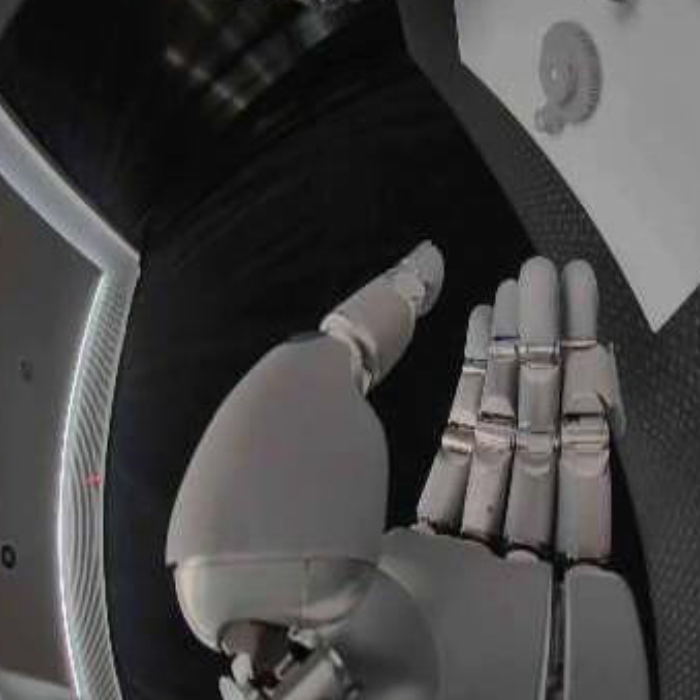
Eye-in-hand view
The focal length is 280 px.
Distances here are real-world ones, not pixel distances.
- distance from the point at (335, 240) to the point at (632, 411): 926 millimeters.
- proximity winner the point at (234, 300) vs the point at (184, 186): The point at (234, 300).
- the point at (620, 188) camera range: 122 millimeters.
- estimated 3D distance, the point at (601, 116) to the point at (234, 300): 1144 millimeters.
- farther from viewpoint the point at (275, 108) vs the point at (601, 116): The point at (275, 108).
- distance from camera to the point at (335, 240): 964 millimeters.
